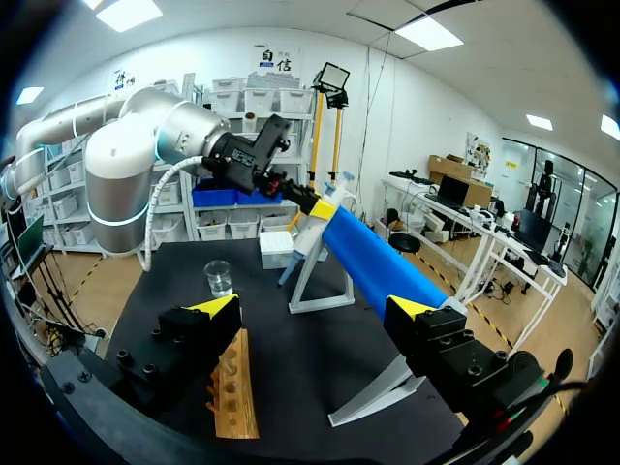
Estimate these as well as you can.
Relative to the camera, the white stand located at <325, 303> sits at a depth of 0.5 m.
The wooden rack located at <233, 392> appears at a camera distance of 0.2 m.
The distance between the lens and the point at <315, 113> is 1.7 m.
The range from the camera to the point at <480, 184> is 2.4 m.
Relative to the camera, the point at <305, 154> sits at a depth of 2.1 m.
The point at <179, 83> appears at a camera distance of 1.5 m.
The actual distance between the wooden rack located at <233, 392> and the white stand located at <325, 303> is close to 0.3 m.
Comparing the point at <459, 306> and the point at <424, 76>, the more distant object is the point at <424, 76>.
